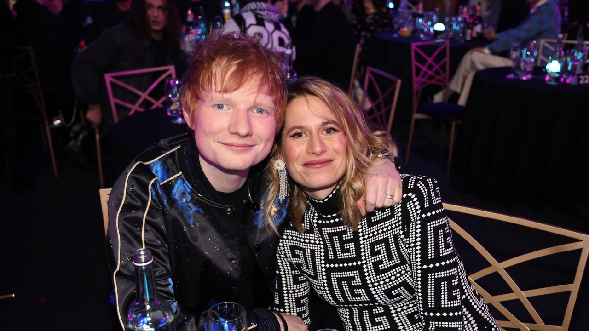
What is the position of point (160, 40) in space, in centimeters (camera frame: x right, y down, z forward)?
(-101, -95, 396)

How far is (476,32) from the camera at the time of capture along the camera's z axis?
231 inches

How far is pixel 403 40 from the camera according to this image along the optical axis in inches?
224

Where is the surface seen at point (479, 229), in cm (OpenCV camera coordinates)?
(125, 43, 350)

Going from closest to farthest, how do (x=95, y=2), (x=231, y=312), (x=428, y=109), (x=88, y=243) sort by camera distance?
(x=231, y=312) → (x=88, y=243) → (x=428, y=109) → (x=95, y=2)

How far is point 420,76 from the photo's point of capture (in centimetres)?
475

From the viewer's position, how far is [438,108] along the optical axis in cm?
457

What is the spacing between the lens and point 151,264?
0.90 metres

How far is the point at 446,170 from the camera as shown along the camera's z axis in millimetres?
4637

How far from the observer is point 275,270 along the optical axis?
5.51 ft

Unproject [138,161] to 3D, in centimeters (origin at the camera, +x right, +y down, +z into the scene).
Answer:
(-43, -1, 144)

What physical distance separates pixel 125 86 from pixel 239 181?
7.54 ft

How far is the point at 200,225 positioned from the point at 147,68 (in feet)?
8.96

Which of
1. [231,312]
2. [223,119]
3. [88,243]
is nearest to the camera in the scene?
[231,312]

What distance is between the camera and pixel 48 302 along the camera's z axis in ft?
9.10

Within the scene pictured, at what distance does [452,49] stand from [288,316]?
468cm

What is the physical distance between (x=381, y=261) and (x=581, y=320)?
5.49 feet

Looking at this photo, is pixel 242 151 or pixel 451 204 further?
pixel 451 204

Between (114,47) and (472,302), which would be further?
(114,47)

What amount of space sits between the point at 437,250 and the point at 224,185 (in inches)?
24.2

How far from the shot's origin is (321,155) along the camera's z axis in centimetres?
143

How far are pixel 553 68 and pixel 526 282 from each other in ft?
5.48

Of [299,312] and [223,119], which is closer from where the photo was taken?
[223,119]
